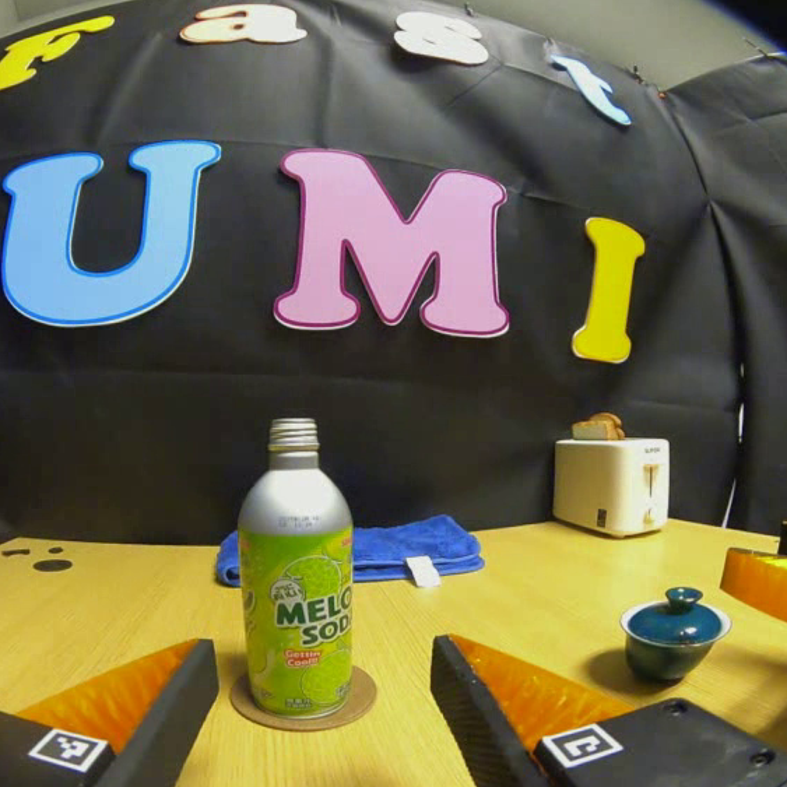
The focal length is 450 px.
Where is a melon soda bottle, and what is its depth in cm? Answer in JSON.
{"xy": [294, 526], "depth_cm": 18.7}
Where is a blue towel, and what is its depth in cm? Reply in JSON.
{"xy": [436, 540], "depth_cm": 51.5}
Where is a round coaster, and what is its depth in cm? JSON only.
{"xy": [361, 698], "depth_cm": 21.5}
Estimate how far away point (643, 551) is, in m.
0.45
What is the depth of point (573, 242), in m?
0.56
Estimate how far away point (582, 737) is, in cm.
6.1
